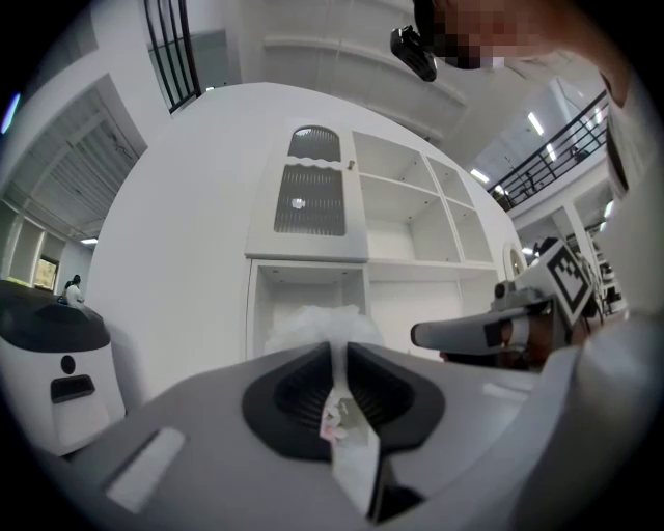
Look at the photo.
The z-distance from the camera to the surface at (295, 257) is 359 mm.
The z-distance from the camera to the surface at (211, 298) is 496 mm.
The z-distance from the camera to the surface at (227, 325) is 482 mm.
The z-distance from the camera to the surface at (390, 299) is 650 mm.
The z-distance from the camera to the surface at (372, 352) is 87 mm.
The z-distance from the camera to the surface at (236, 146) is 719 mm.
